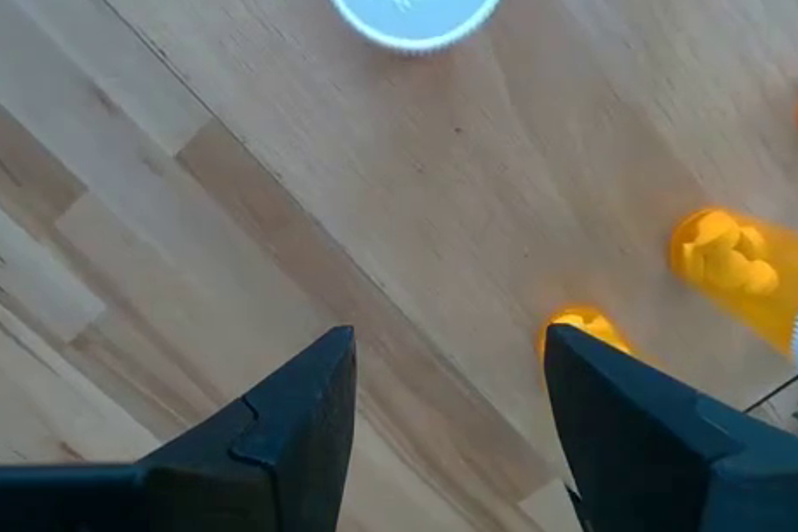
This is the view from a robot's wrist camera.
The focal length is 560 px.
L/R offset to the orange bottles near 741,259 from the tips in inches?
right 2.8 inches
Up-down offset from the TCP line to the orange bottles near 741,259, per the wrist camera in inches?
up 0.2 inches
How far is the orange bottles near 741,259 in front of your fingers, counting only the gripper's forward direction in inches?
1.3 inches
